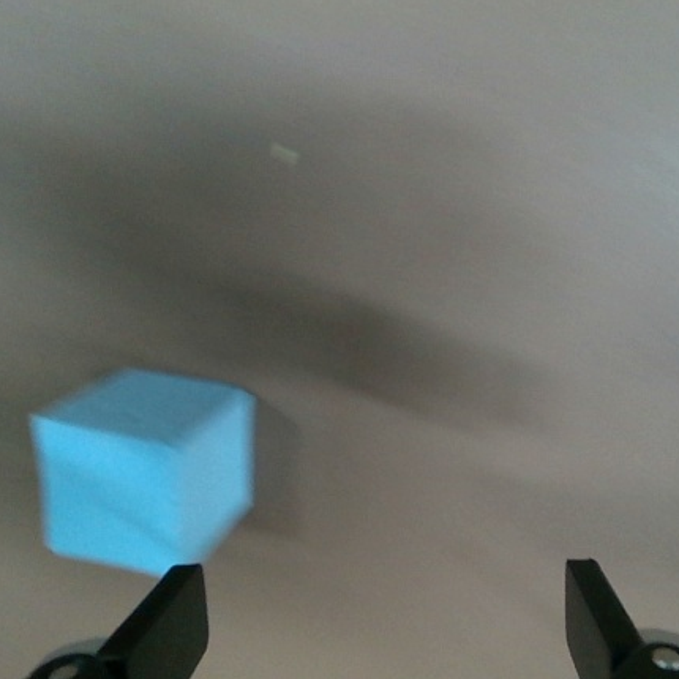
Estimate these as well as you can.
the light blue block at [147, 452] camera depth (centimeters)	21.9
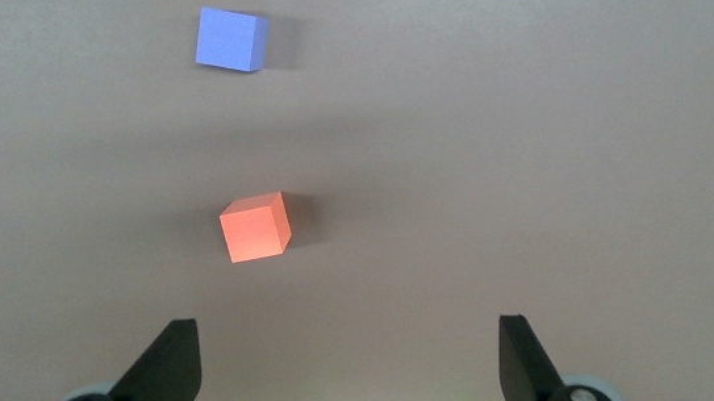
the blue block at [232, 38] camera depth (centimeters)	55.5
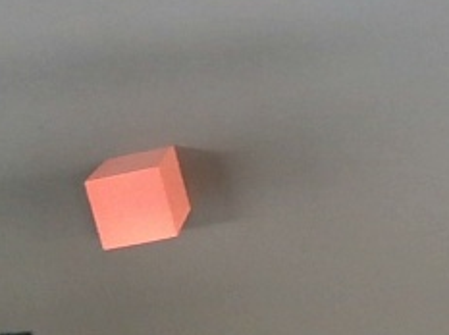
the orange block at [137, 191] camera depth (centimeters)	59.9
